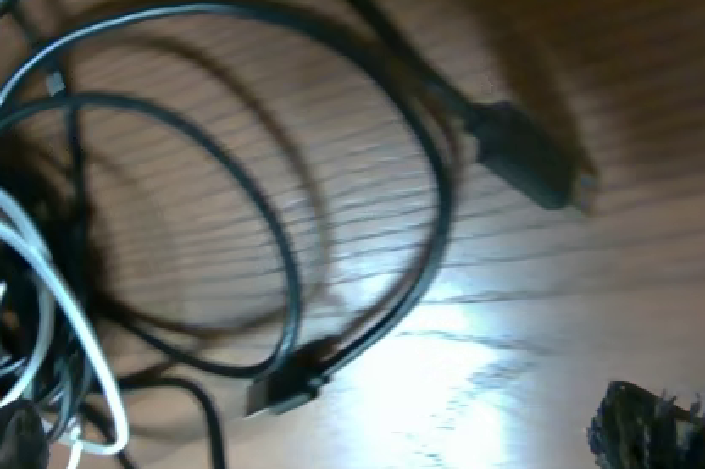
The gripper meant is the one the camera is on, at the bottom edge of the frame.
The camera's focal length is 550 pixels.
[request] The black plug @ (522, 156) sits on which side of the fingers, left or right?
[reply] Right.
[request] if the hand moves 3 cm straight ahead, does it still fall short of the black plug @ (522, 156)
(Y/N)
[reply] Y.
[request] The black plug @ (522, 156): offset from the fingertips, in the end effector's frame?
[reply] Right: 5.5 cm, up: 3.4 cm, forward: 6.7 cm.
